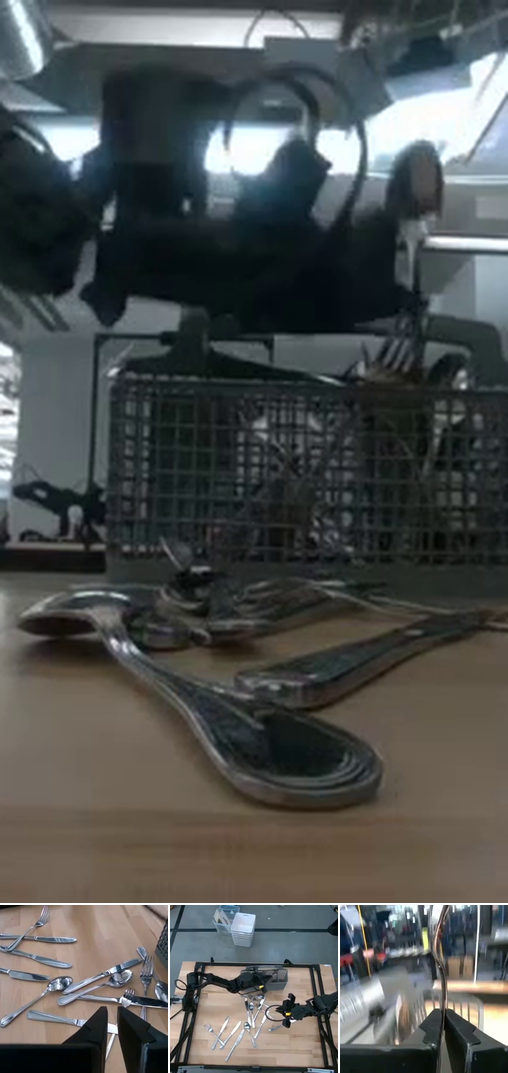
Q1. I need to point straight at the knife seen at (54, 1017). How much left/right, how much up/down? No need to be exact.
A1. Left 10cm; down 11cm.

Q2. Measured only along the gripper's pointing direction, how far away from the fingertips is the knife seen at (54, 1017)? No need to be exact.
A2. 18cm.

